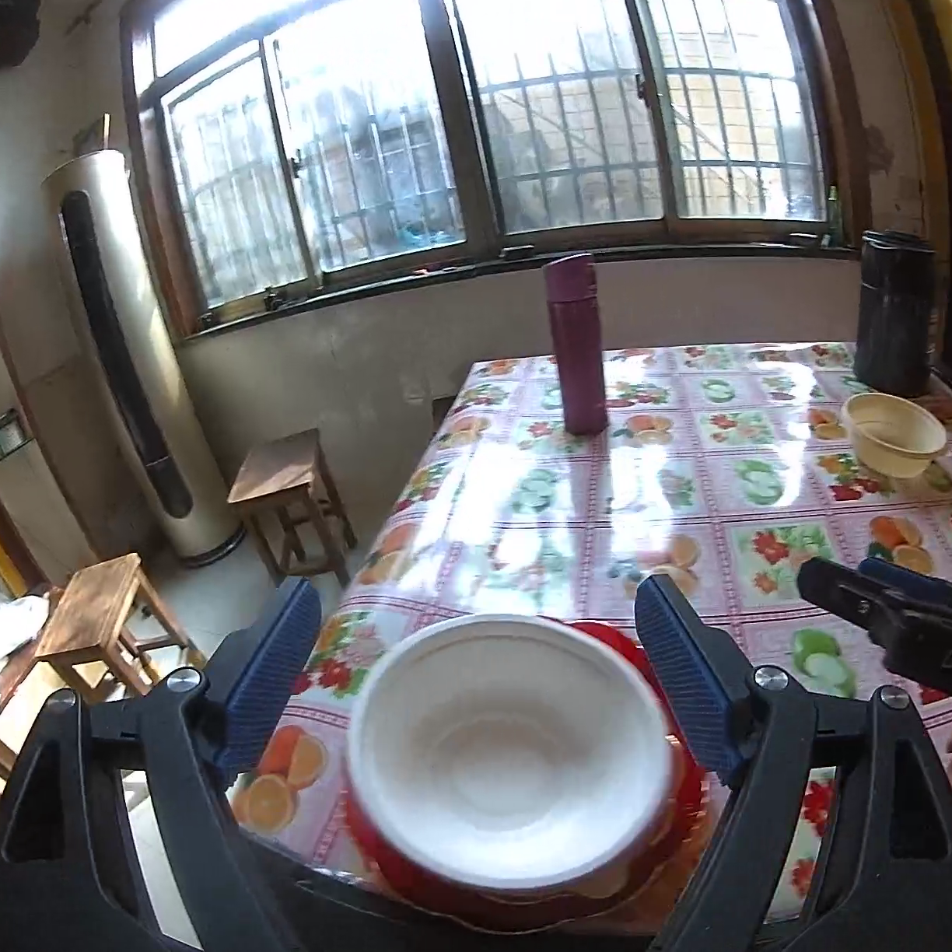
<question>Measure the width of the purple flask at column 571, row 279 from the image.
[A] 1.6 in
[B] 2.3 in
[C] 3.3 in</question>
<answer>[B] 2.3 in</answer>
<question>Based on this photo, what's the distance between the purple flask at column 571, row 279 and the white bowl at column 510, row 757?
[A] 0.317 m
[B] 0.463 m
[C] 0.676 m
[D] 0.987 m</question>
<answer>[B] 0.463 m</answer>
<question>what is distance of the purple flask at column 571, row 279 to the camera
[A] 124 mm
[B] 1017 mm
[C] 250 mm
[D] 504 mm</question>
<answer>[D] 504 mm</answer>
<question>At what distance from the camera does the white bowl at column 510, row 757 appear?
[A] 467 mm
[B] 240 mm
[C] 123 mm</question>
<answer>[B] 240 mm</answer>
